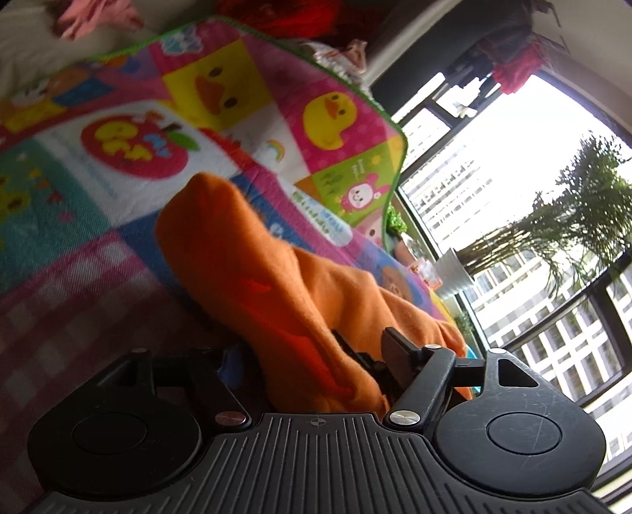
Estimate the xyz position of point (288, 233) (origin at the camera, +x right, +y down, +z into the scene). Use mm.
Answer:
(-31, -32, 341)

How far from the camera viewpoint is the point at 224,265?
0.12 m

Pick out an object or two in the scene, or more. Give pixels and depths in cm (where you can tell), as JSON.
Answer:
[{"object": "cloth", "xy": [284, 293]}, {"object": "colourful duck-print mat", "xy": [221, 91], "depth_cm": 52.3}, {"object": "window", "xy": [514, 198]}]

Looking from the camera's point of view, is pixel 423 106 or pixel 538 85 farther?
pixel 423 106

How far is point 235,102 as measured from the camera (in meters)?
0.53

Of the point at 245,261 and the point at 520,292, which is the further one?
the point at 520,292

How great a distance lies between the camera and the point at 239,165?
346 millimetres

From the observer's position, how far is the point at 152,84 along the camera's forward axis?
0.46m

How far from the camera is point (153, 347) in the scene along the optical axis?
0.15 m

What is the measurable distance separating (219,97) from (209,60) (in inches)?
3.80

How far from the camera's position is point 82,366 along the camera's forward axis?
11.4cm

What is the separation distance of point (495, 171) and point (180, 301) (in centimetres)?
268.5

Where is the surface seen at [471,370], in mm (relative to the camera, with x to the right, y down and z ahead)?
(50, 35, 82)

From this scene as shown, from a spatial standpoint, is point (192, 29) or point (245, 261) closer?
point (245, 261)

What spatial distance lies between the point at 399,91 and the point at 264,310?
122.0cm

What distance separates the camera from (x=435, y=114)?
8.795ft

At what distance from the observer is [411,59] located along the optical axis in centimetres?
89.1

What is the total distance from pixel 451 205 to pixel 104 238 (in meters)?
2.73
